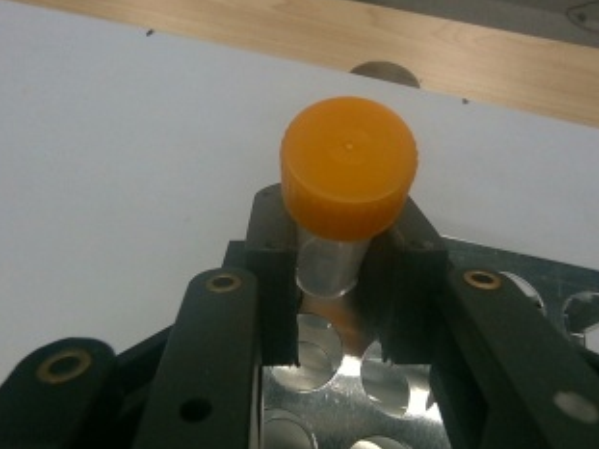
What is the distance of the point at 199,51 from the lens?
10.19 inches

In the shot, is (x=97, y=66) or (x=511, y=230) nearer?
(x=511, y=230)

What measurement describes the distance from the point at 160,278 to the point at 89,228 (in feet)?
0.150

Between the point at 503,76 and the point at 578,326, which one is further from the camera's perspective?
the point at 503,76

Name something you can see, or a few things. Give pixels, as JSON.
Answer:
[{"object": "orange-capped tube", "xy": [347, 182]}]

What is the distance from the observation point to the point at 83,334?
0.174 metres

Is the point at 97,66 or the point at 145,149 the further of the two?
the point at 97,66

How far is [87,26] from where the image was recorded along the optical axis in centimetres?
27.0

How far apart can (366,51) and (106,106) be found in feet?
0.573

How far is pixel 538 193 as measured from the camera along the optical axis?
8.30 inches

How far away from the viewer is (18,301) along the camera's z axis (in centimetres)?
18.1

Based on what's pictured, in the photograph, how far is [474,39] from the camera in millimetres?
299

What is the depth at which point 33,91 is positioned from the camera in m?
0.242

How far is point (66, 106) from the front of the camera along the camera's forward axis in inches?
9.29

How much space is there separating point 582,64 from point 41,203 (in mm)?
348

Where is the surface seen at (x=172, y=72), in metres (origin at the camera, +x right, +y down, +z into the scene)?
(-0.076, -0.091, 0.250)

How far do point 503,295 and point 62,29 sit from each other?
306 mm

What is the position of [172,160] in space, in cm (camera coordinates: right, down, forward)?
(-6.6, -3.3, 21.9)
